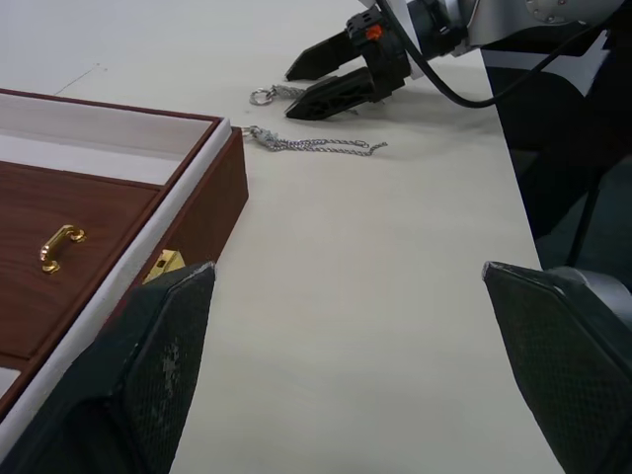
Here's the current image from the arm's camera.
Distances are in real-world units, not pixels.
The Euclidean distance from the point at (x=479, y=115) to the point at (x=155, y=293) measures 13 inches.
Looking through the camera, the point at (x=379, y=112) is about 13 inches away.
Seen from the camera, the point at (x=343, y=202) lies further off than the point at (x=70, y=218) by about 4 inches.
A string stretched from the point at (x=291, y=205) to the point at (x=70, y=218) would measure 5 inches.
